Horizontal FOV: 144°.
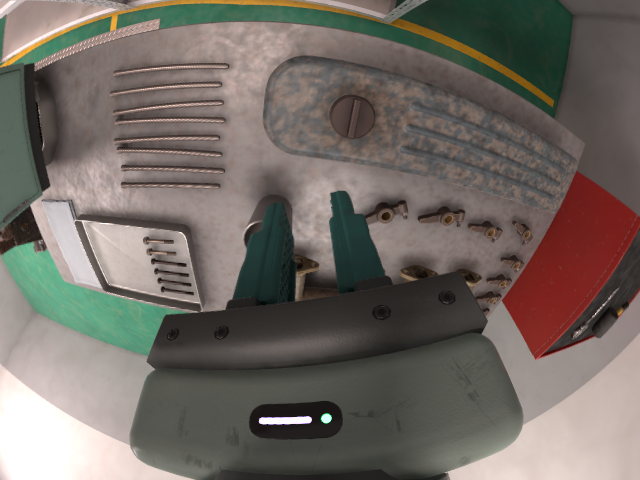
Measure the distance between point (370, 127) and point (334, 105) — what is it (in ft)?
0.145

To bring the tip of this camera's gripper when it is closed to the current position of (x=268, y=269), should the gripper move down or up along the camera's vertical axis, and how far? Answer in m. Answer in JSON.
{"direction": "down", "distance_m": 0.025}

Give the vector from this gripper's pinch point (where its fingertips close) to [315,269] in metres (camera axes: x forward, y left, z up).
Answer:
(0.280, 0.002, -0.064)

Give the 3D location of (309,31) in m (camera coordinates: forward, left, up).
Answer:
(0.251, 0.014, 0.268)

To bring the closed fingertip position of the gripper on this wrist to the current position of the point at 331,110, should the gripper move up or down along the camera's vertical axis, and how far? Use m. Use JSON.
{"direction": "up", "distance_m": 0.118}

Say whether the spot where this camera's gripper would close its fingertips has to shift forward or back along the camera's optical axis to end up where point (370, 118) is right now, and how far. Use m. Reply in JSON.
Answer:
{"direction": "forward", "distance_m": 0.088}

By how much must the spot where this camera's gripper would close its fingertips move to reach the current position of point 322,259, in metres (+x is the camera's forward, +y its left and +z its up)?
(0.315, -0.010, -0.050)

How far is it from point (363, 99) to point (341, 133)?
0.043 m

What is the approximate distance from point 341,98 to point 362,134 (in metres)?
0.044

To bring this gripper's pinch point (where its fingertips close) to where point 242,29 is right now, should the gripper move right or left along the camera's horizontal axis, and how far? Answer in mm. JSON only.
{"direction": "left", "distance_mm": 96}

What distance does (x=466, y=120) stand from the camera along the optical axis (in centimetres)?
25.5

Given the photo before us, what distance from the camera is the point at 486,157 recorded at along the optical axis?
0.928 ft

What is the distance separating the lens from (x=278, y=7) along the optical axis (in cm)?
72.2

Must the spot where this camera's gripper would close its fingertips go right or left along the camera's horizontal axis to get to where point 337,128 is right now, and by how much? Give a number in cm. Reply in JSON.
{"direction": "right", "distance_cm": 2.3}

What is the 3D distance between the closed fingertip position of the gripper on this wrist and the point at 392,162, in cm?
18.5

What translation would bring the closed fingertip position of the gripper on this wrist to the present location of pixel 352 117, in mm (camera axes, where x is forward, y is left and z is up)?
(78, -37, 107)

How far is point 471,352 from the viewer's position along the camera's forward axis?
0.147 feet

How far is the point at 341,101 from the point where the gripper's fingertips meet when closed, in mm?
150

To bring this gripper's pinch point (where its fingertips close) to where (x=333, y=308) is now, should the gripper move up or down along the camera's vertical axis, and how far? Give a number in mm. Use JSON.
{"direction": "down", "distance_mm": 32}

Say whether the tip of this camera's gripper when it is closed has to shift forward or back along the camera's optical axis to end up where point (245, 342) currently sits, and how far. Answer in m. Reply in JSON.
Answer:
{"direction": "back", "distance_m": 0.093}
